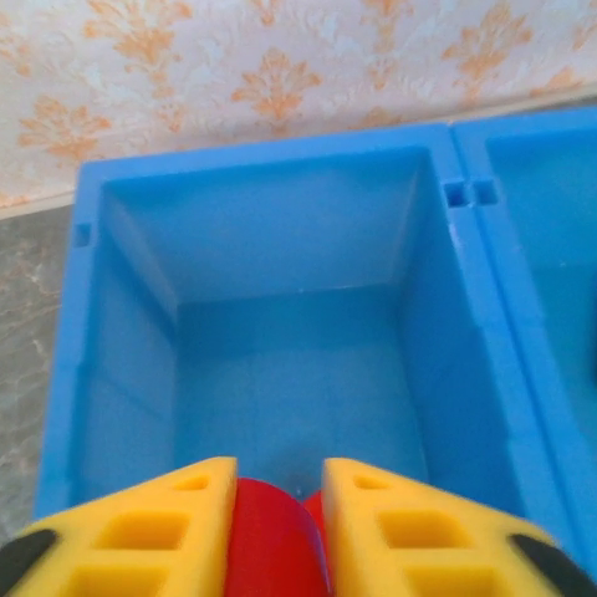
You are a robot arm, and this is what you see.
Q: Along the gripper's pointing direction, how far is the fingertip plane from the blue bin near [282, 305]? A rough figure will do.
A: ~19 cm.
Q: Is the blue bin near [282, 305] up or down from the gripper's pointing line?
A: Down.
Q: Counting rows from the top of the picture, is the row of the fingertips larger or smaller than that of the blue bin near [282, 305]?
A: Larger.
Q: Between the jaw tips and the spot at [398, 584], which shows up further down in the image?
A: The spot at [398, 584].
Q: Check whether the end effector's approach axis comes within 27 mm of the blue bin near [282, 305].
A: No.
